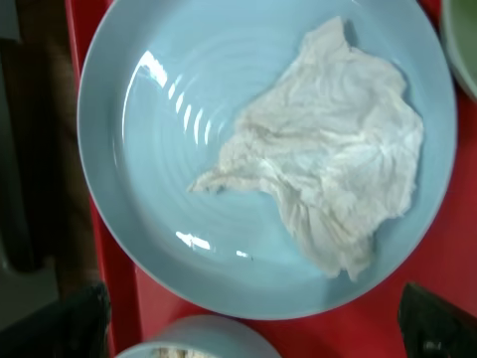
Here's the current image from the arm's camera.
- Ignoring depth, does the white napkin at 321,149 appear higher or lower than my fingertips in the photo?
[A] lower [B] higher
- B
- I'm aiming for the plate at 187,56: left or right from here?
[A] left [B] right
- A
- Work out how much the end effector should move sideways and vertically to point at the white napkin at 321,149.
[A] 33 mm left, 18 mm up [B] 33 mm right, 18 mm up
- B
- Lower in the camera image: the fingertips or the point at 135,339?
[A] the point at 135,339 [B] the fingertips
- A
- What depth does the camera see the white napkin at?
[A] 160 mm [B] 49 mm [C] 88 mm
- A
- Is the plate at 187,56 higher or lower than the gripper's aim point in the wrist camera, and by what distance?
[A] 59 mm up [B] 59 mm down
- A
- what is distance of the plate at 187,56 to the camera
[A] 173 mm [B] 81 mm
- A
